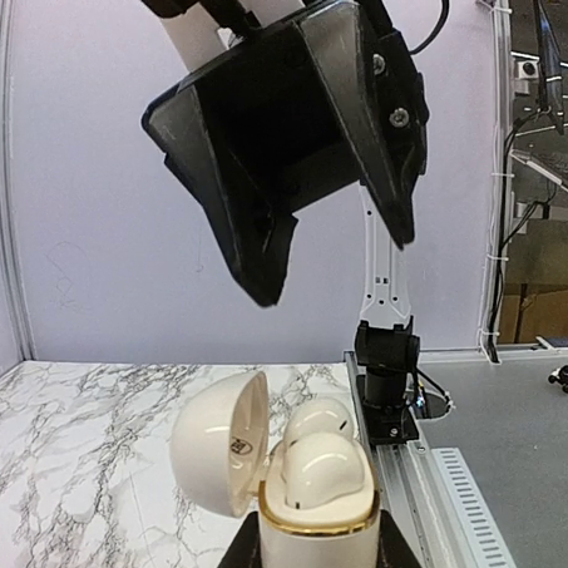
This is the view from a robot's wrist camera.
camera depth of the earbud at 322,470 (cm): 7
